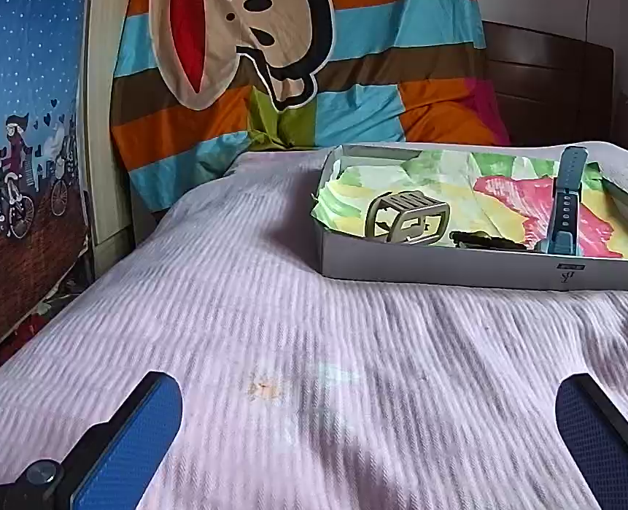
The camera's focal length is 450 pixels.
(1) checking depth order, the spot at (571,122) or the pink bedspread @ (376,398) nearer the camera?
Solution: It looks like the pink bedspread @ (376,398) is nearer.
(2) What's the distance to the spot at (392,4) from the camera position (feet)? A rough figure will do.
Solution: Roughly 5 ft from the viewpoint.
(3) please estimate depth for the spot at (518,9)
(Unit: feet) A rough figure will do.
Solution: 5 ft.
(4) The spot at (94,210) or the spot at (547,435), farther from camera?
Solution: It's the spot at (94,210).
